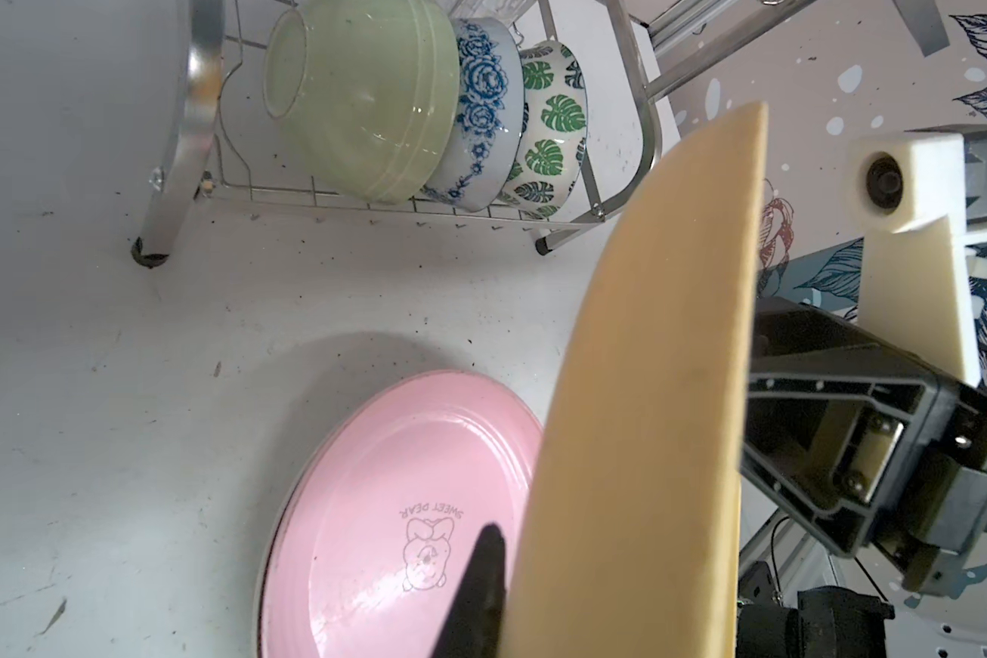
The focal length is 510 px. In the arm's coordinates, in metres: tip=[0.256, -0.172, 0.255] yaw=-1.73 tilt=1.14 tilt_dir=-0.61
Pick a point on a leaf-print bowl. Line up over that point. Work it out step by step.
Leaf-print bowl: pixel (556, 109)
Going straight down, the gripper lands at: (187, 552)
Error right in the image ~ 0.105 m
Error up in the image ~ 0.231 m
Image right, in the arm's axes = (cos(yaw), sin(yaw)) = (cos(-1.73), sin(-1.73)) = (-0.159, -0.987)
Image up, in the arm's axes = (-sin(yaw), cos(yaw)) = (0.987, -0.159)
Move = error right * image right + error up * image up = 0.105 * (-0.159, -0.987) + 0.231 * (0.987, -0.159) = (0.211, -0.140) m
Goal = tip + move = (0.256, -0.172) + (0.211, -0.140) = (0.467, -0.312) m
Distance to move = sqrt(0.211**2 + (-0.140)**2) = 0.253 m
Lined up already (within 0.02 m)? 0.253 >= 0.02, so no
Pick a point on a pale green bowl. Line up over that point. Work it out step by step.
Pale green bowl: pixel (360, 78)
Going straight down, the gripper lands at: (187, 552)
Error right in the image ~ -0.013 m (as if seen from straight overhead; perspective puts the point's pixel right of the landing spot)
Error up in the image ~ 0.182 m
Image right, in the arm's axes = (cos(yaw), sin(yaw)) = (cos(-1.73), sin(-1.73)) = (-0.159, -0.987)
Image up, in the arm's axes = (-sin(yaw), cos(yaw)) = (0.987, -0.159)
Move = error right * image right + error up * image up = -0.013 * (-0.159, -0.987) + 0.182 * (0.987, -0.159) = (0.182, -0.016) m
Goal = tip + move = (0.256, -0.172) + (0.182, -0.016) = (0.438, -0.188) m
Distance to move = sqrt(0.182**2 + (-0.016)**2) = 0.183 m
Lined up already (within 0.02 m)? 0.183 >= 0.02, so no
